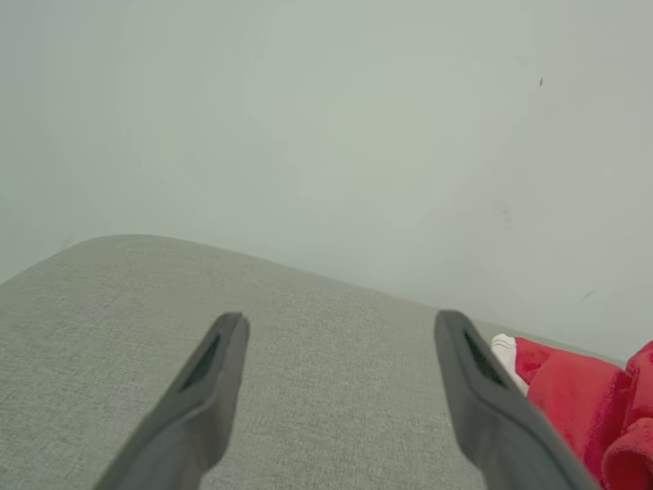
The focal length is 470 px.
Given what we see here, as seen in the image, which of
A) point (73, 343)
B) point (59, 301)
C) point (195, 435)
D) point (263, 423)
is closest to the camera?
point (195, 435)

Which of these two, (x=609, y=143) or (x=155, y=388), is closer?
(x=155, y=388)

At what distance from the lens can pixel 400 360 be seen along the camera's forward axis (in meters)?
0.355

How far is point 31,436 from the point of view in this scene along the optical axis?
23.4 cm

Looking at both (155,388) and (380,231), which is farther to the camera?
(380,231)

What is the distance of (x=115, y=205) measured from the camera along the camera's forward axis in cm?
71.9

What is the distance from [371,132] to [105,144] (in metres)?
0.385

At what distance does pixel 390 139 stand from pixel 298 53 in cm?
16.3

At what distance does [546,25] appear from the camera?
1.831 ft

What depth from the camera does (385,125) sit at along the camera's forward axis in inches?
24.51

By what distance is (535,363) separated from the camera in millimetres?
371

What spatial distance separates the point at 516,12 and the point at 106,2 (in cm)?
51.6

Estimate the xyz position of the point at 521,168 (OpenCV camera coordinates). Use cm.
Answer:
(25.6, -10.0, 62.1)

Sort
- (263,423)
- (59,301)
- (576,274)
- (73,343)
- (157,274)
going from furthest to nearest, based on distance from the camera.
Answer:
1. (576,274)
2. (157,274)
3. (59,301)
4. (73,343)
5. (263,423)

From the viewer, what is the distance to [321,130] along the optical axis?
63.6 cm

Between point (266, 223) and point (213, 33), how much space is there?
0.261 metres

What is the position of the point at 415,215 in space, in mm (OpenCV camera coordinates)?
(124, -41, 661)

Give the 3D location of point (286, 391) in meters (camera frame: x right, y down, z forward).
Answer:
(-0.025, 0.093, 0.296)

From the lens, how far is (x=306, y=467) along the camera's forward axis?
24.6cm

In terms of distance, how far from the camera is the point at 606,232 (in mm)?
638

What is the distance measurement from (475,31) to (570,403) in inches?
18.08

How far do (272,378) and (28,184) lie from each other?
62.7cm

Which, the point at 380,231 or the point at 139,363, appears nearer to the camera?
the point at 139,363
